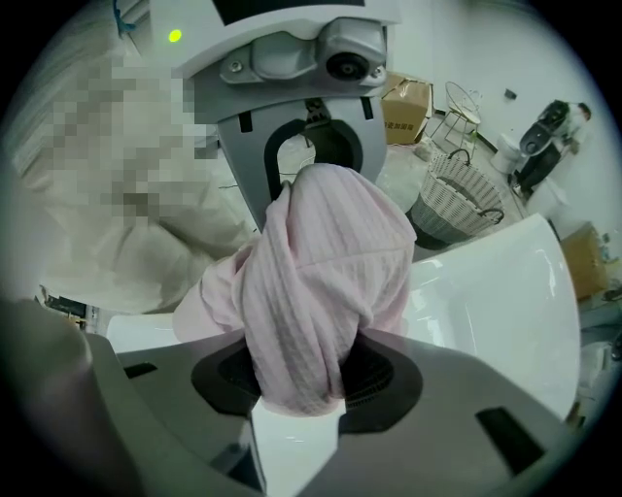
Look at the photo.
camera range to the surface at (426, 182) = 0.5 meters
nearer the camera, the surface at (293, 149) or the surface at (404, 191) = the surface at (404, 191)
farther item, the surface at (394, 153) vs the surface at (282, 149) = the surface at (282, 149)
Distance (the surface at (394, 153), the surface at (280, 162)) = 1.1 meters
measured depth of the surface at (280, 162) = 1.2 meters
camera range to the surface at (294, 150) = 1.3 meters
